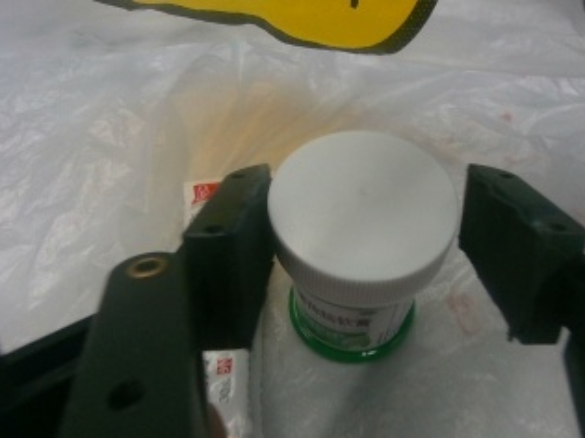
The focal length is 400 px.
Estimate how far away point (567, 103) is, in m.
0.192
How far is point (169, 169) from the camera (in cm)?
15.5
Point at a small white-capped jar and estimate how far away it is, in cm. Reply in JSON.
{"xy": [359, 231], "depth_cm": 7.2}
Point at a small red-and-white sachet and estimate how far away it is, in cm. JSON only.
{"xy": [225, 377], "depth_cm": 10.4}
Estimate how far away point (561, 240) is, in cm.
6.5
